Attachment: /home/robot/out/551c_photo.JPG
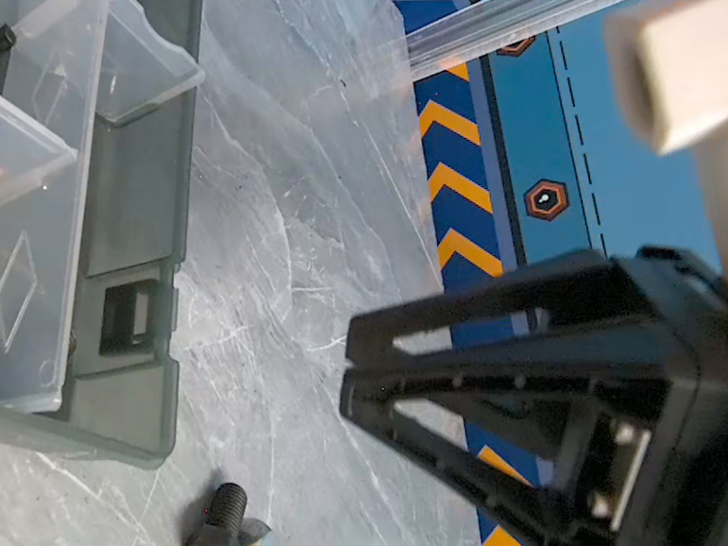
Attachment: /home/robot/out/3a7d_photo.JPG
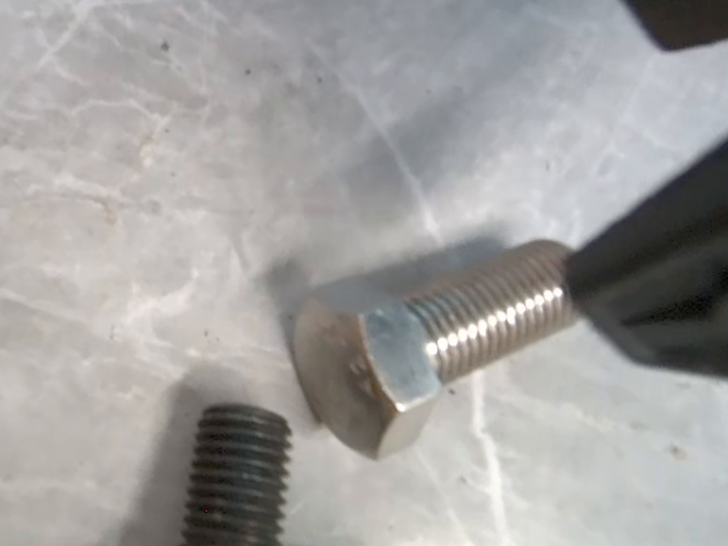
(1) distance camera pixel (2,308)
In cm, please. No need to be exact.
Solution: 10 centimeters
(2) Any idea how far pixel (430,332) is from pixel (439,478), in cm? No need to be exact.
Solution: 3 centimeters
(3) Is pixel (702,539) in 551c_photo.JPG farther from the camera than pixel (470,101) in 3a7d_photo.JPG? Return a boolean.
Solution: True
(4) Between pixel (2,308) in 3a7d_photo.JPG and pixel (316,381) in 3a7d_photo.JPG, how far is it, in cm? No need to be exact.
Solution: 6 centimeters
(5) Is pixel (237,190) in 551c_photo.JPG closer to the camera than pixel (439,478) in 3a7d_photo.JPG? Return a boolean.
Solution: False
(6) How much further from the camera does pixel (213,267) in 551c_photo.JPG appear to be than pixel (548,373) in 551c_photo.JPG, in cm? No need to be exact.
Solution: 16 centimeters
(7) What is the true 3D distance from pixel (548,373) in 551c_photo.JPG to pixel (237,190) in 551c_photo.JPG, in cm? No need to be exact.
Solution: 25 centimeters
